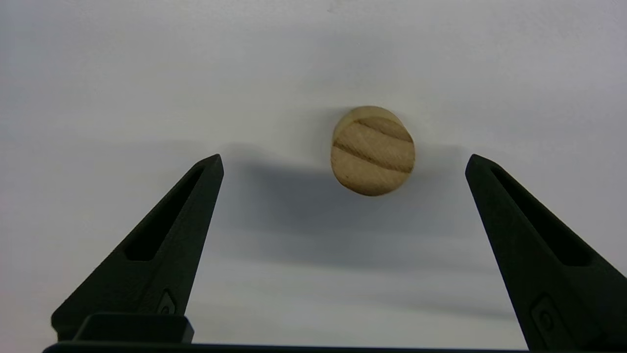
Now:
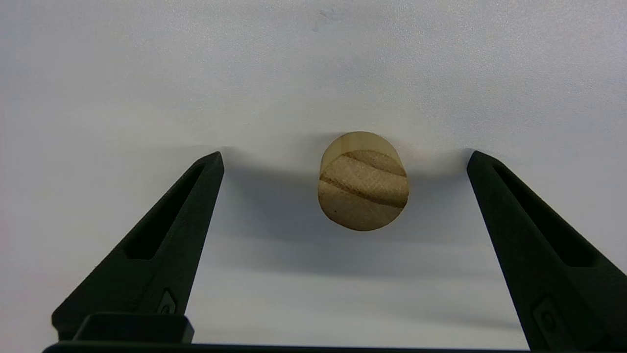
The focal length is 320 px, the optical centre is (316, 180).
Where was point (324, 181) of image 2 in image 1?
[337, 147]
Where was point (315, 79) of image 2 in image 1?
[328, 58]
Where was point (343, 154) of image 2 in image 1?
[355, 121]
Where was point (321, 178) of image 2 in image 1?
[334, 145]
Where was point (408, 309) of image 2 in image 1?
[411, 286]
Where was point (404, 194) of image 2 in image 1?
[411, 159]
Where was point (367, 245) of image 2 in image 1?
[373, 221]
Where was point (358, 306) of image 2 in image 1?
[363, 283]
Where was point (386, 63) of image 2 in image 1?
[395, 43]
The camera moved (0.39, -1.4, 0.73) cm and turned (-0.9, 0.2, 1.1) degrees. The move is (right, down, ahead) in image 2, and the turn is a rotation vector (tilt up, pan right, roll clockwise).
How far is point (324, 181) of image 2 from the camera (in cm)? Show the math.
In image 1: (337, 147)
Lens distortion: small
With the camera's turn undone = (337, 147) rotated by (0.9, -0.2, -1.1) degrees = (335, 142)
Shift in y = 142 - 181 = -39 px
Pixels from centre = 142 - 180 = -38 px
Depth = (focal length × move down - pixels from centre × move ahead) / shift = (320 × (-1.4) - (-38) × 0.73) / (-39) = (-448 - (-27.74)) / (-39) = -420.26 / (-39) = 10.8 cm
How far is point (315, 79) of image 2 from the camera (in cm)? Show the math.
In image 1: (328, 58)
Lens distortion: small
With the camera's turn undone = (328, 58) rotated by (0.9, -0.2, -1.1) degrees = (325, 52)
Shift in y = 52 - 79 = -27 px
Pixels from centre = 52 - 180 = -128 px
Depth = (focal length × move down - pixels from centre × move ahead) / shift = (320 × (-1.4) - (-128) × 0.73) / (-27) = (-448 - (-93.44)) / (-27) = -354.56 / (-27) = 13.1 cm
